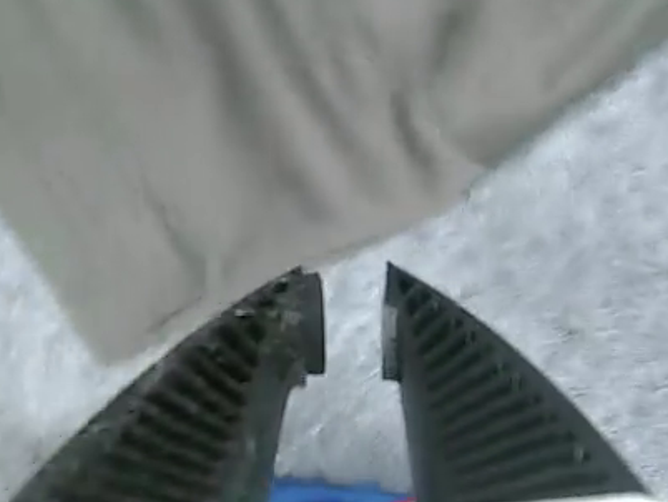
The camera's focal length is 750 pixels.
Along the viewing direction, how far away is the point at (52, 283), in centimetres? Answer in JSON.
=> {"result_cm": 20.9}
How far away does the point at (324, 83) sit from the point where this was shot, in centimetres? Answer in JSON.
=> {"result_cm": 19.6}
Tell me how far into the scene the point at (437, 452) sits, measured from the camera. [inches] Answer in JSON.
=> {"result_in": 3.6}
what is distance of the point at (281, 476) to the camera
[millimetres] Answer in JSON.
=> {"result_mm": 243}
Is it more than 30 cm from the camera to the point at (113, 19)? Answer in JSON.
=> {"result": false}
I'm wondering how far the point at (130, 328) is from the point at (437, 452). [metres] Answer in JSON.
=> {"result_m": 0.142}
